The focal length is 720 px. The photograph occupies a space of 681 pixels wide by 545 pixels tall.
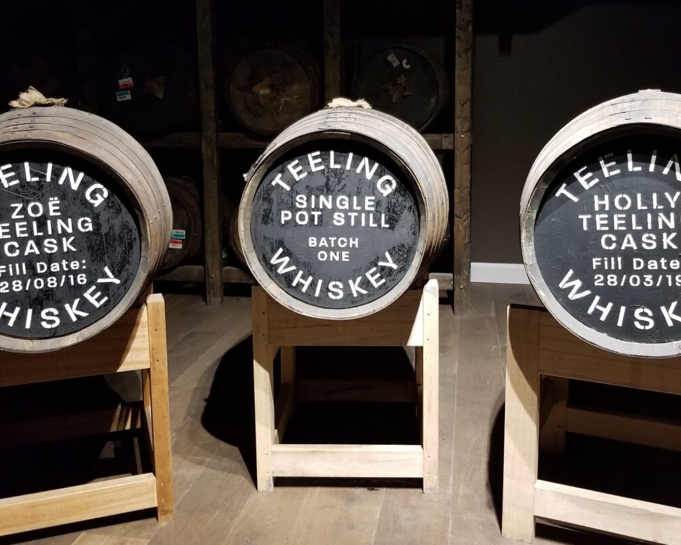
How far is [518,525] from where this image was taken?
210cm

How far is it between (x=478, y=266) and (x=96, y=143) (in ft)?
11.7

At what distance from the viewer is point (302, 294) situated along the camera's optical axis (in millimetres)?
2072

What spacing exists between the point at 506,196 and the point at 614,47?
3.77 feet

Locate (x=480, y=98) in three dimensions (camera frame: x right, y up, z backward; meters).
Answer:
(0.94, 1.16, -4.84)

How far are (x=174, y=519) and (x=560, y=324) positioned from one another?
1.30 metres

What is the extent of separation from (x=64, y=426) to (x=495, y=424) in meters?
1.65

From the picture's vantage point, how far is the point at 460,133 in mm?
4253

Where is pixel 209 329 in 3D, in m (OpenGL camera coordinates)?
(-0.76, -0.33, -4.18)

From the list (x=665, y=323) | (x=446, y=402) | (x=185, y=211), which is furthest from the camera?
(x=185, y=211)

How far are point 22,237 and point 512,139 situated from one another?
3672 millimetres

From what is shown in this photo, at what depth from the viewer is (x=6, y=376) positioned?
6.62 feet

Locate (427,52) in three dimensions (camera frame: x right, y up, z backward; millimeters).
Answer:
(521, 1317, -4311)

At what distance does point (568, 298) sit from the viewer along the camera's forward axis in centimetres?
181

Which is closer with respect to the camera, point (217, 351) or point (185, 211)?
point (217, 351)

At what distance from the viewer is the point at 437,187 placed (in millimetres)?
2185

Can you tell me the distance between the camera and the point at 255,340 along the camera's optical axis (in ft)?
7.54

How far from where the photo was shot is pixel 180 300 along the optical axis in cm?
487

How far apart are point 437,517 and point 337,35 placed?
118 inches

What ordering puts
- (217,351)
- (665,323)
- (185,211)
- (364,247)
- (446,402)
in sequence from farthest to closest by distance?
(185,211), (217,351), (446,402), (364,247), (665,323)

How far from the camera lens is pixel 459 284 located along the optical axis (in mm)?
4438

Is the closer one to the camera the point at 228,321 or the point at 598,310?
the point at 598,310

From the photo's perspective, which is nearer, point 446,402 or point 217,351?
point 446,402
